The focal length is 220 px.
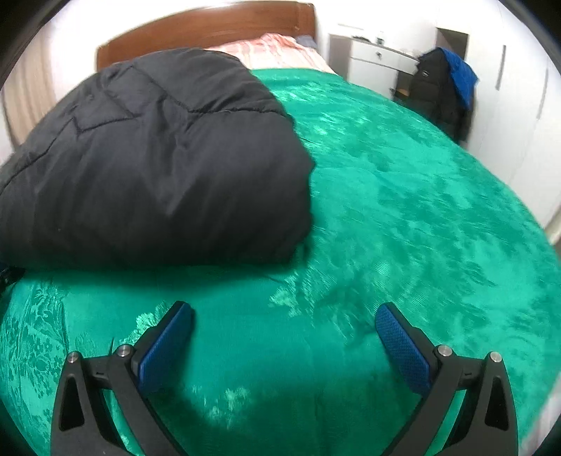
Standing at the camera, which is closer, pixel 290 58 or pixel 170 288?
pixel 170 288

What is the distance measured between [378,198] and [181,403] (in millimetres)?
192

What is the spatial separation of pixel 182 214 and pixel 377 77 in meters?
1.85

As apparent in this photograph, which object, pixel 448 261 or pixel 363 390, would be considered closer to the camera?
pixel 363 390

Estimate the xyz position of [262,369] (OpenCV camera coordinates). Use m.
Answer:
(-0.009, 0.063, 0.091)

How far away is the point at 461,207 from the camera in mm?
156

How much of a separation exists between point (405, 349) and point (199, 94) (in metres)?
0.16

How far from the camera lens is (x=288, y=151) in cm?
10.1

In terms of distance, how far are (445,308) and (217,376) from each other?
134 millimetres

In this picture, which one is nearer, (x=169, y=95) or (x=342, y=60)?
(x=169, y=95)

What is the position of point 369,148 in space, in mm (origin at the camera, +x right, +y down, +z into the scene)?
(100, -104, 219)

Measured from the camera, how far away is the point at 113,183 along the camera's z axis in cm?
7.4

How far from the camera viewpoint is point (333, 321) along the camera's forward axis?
105 millimetres

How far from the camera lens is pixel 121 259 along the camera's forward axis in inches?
3.53

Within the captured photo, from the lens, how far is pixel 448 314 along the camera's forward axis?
9.7cm

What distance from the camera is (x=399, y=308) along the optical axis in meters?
0.10

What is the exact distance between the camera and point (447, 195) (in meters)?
0.17
